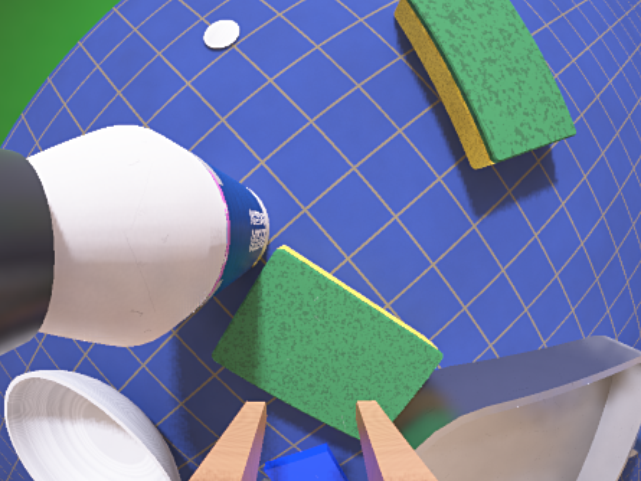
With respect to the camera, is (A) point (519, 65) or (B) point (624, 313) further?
(B) point (624, 313)

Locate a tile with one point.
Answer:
[308,477]

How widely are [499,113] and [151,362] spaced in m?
0.25

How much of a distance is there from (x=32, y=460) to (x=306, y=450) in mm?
214

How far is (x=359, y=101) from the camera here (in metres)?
0.17

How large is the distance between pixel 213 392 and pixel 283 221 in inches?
4.43

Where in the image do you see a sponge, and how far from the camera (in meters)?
[323,344], 0.148 meters

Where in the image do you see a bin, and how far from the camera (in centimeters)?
(529,450), 18.3 centimeters

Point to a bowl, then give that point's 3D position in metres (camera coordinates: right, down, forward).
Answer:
(91,452), at (-0.184, 0.160, 0.167)

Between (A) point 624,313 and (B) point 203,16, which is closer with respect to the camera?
(B) point 203,16

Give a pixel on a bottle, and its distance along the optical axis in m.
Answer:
[105, 239], 0.042 m

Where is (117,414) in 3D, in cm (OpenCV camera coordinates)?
(-10.5, 8.5, 12.3)

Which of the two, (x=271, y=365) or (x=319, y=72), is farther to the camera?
(x=319, y=72)

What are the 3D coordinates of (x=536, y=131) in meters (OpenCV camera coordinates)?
(0.120, -0.065, 0.146)

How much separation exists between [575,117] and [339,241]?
0.20 metres

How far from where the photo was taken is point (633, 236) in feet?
0.60

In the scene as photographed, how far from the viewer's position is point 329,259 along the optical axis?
0.17m

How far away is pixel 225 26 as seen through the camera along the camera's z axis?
163 millimetres

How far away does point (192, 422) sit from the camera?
0.573 feet

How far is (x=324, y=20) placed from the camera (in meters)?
0.17

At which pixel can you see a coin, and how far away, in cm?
(222,35), 16.3 cm

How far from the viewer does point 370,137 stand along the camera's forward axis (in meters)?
0.17

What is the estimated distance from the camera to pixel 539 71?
0.473 ft
